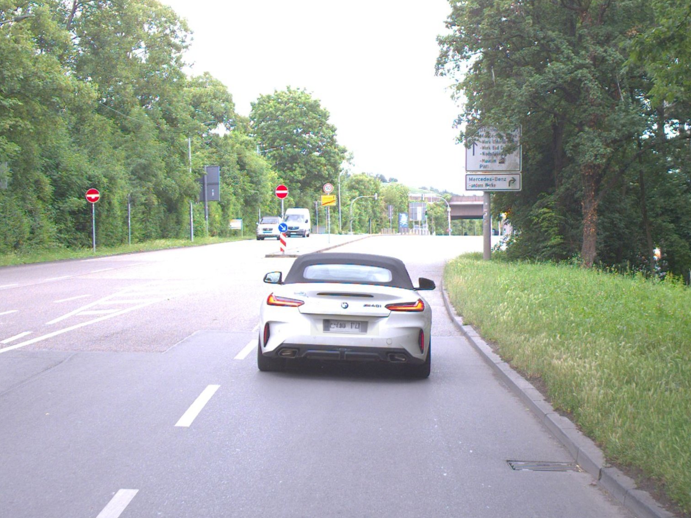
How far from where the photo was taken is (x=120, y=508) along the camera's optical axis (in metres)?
8.91

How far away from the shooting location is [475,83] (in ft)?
171

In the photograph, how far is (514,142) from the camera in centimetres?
5263

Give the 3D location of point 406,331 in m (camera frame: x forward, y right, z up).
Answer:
(15.74, 0.62, -0.72)

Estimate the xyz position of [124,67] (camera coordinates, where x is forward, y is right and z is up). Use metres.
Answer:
(77.26, -10.86, 9.38)

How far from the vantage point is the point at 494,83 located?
171ft

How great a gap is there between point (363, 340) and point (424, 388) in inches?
33.4

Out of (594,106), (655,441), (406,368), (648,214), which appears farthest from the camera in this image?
(648,214)

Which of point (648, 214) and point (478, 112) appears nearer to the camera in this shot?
point (478, 112)

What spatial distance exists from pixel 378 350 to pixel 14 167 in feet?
123

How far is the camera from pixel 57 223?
61194 millimetres

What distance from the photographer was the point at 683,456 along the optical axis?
369 inches

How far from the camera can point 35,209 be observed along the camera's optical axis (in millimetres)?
57502

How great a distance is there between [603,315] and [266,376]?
919 cm

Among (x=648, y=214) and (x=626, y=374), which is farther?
(x=648, y=214)

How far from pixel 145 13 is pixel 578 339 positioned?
58.2 meters

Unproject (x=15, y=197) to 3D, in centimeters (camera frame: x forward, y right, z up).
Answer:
(5120, -1073, 198)

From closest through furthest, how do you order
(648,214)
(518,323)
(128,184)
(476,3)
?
(518,323), (476,3), (648,214), (128,184)

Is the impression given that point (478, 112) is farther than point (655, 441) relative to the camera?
Yes

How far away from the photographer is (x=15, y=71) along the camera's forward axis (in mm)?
55683

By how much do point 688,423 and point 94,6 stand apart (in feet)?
226

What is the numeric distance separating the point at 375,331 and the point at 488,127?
3206cm

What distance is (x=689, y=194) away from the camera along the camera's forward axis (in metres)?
61.0
